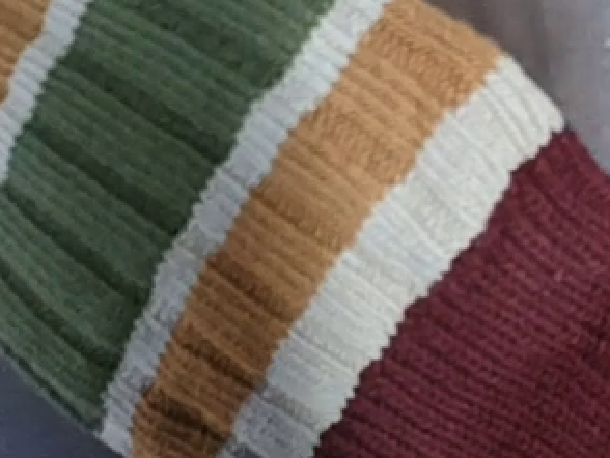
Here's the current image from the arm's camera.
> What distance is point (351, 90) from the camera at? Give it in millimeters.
88mm.
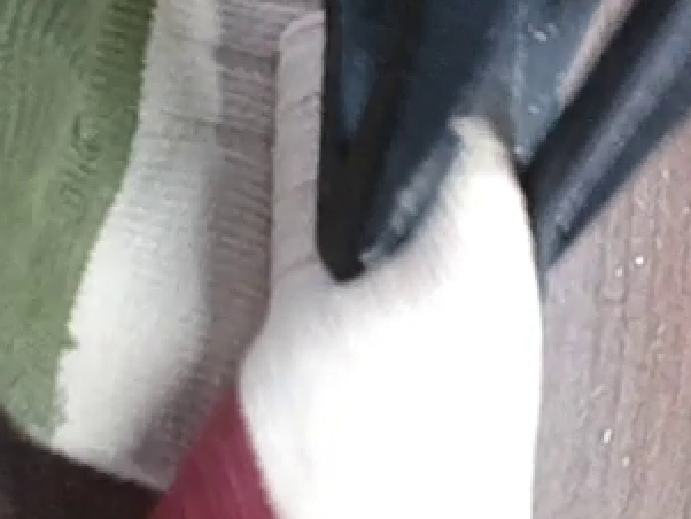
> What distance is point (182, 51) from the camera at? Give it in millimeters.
106mm.
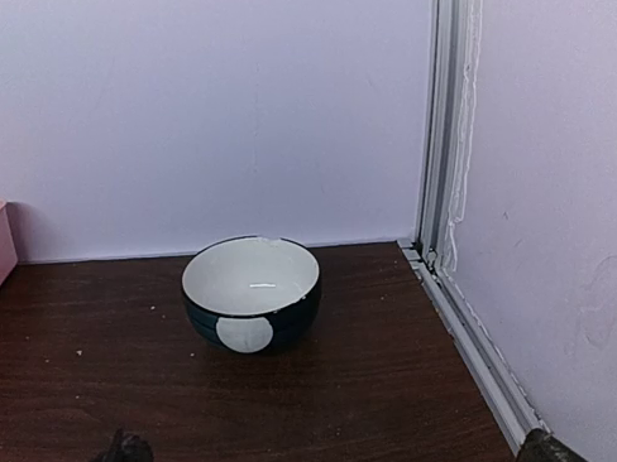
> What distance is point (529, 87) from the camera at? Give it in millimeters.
303mm.
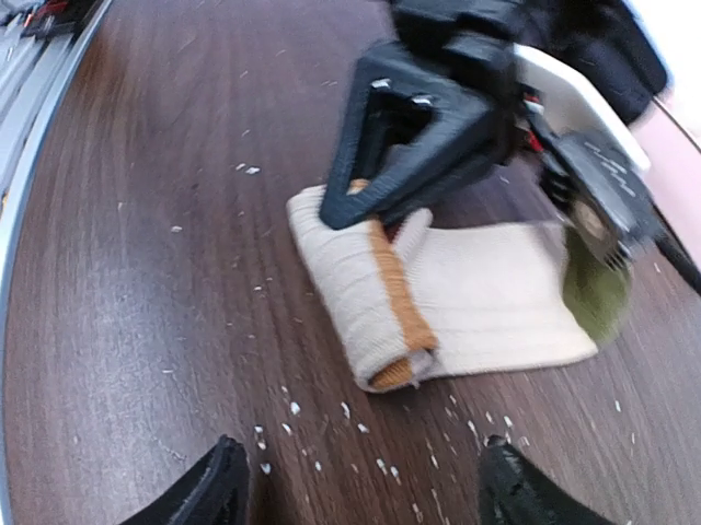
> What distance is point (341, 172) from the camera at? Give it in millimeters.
150mm.
